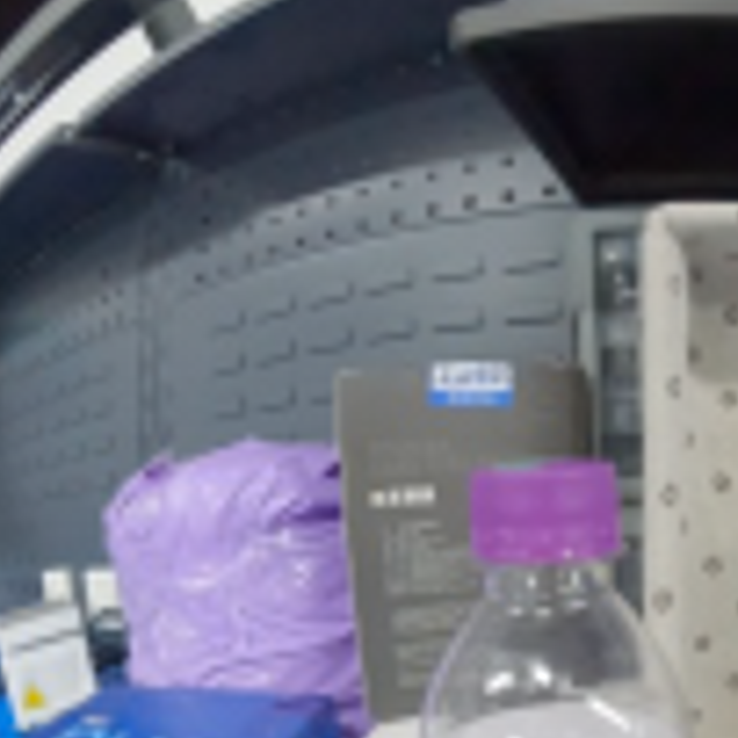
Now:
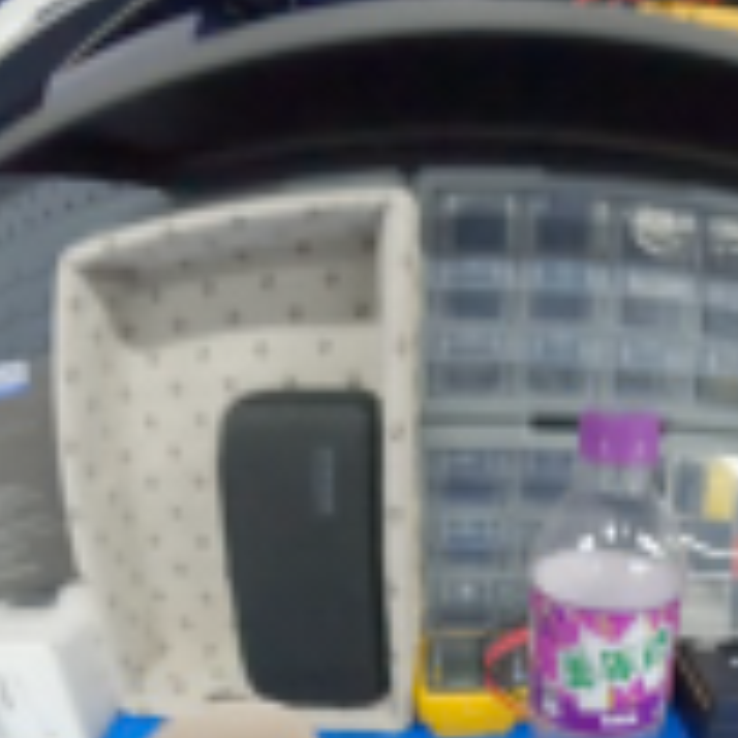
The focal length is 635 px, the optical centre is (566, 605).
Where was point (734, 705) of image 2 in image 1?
out of view
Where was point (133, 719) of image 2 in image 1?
out of view
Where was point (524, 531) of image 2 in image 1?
out of view
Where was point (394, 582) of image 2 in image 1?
out of view
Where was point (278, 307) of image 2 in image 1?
out of view
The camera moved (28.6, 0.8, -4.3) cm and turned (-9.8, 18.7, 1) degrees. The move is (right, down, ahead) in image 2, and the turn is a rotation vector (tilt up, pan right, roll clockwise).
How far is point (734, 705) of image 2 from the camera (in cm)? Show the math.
In image 1: out of view, so can't triangulate
Depth ~ 40.1 cm
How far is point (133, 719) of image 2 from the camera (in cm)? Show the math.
In image 1: out of view, so can't triangulate
Depth ~ 40.0 cm
